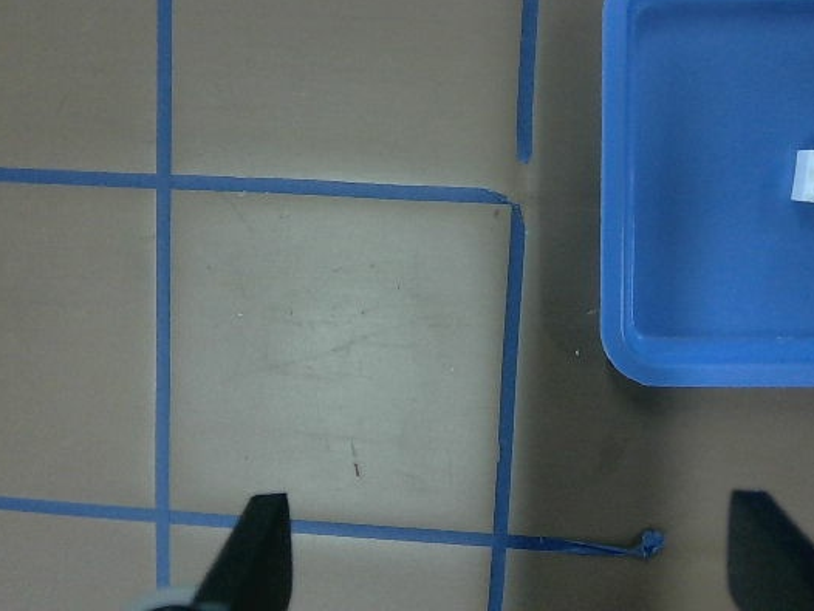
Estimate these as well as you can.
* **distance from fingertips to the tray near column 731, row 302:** 14.0 inches.
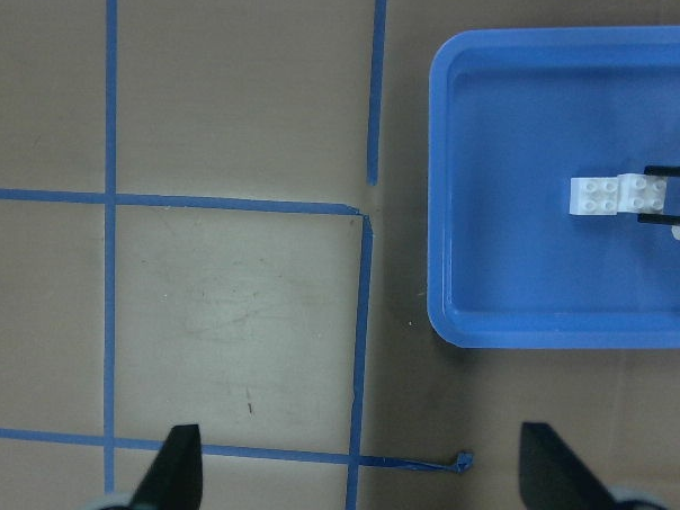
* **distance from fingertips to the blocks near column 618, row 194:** 15.0 inches.
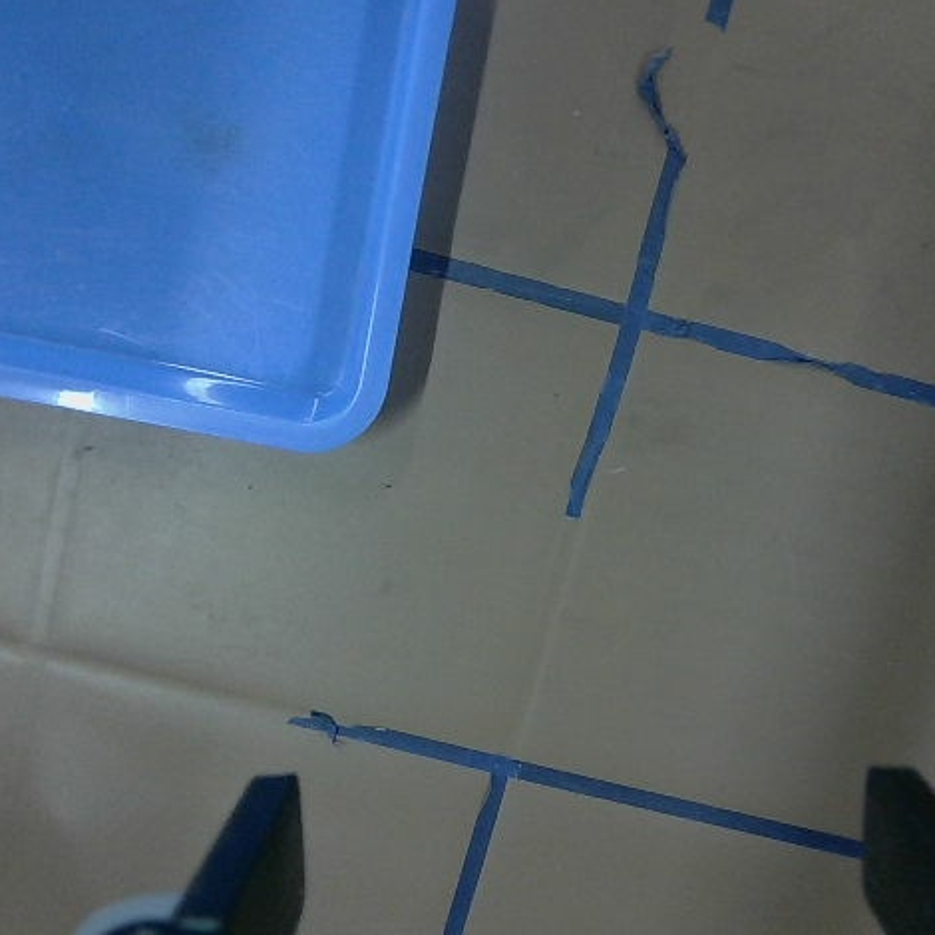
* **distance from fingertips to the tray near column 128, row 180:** 14.9 inches.
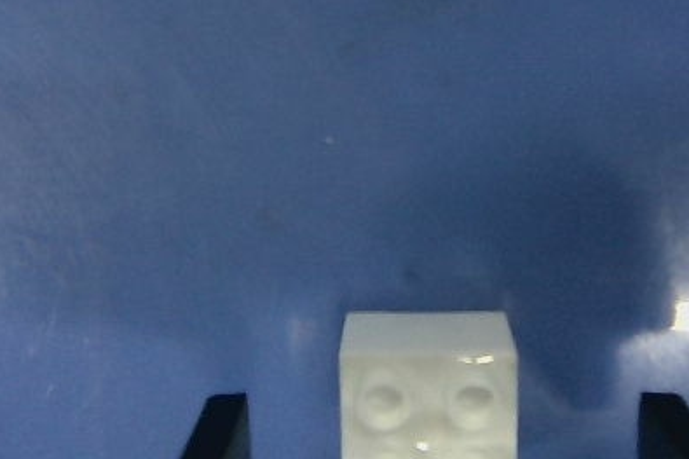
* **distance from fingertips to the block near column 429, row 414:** 0.3 inches.
